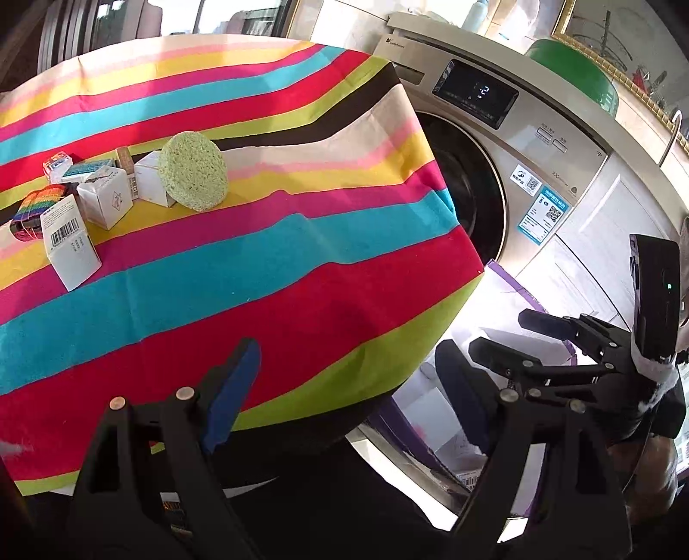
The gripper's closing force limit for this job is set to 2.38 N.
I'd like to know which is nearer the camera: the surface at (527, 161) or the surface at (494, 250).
The surface at (527, 161).
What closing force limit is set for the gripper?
The gripper's closing force limit is set to 2.38 N.
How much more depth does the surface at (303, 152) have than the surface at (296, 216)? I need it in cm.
10.5 cm.
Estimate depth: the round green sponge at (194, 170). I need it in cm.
19.2 cm.
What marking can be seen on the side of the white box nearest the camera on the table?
It has a black-and-white barcode printed on it.
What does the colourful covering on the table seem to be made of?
Fabric
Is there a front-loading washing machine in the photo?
Yes, there is.
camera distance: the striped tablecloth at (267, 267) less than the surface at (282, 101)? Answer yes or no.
Yes.
